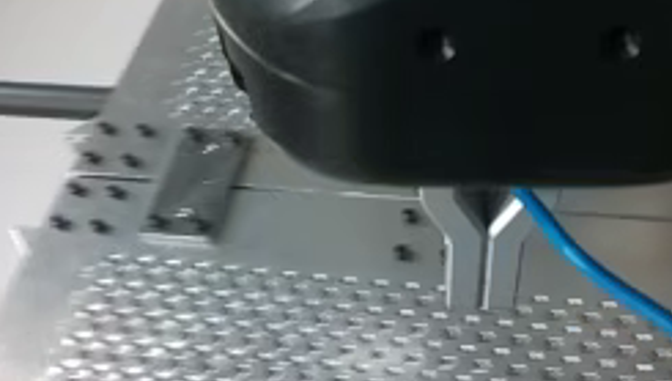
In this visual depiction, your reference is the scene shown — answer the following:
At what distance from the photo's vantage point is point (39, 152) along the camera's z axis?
167.9 centimetres

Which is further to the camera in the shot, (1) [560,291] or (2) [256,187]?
(2) [256,187]

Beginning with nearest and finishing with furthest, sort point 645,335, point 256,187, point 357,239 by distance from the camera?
point 645,335, point 357,239, point 256,187

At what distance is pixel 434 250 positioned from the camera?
0.526 m

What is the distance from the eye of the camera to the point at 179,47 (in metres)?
0.704

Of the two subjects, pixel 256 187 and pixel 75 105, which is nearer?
pixel 256 187

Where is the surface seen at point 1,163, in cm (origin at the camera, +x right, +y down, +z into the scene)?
(-63.4, -4.9, 167.7)

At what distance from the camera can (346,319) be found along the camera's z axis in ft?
1.657

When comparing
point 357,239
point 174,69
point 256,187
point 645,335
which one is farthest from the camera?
point 174,69

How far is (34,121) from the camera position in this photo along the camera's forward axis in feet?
5.703

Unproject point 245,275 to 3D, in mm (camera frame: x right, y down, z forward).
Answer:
(-58, 55, 540)

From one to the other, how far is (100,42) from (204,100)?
1.262 m

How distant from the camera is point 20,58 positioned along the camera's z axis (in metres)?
1.842

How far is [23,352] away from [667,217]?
16.18 inches

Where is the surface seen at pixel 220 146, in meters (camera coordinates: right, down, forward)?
(-0.082, -0.031, 0.615)

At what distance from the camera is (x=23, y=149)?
66.58 inches

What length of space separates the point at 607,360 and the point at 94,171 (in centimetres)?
38.4

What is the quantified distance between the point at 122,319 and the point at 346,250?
0.147m

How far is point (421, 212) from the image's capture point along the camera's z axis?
550mm

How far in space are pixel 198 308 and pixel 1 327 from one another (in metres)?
0.126

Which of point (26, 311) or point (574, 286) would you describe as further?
point (26, 311)

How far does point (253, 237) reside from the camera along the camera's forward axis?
0.561 meters

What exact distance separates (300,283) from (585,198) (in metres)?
0.193
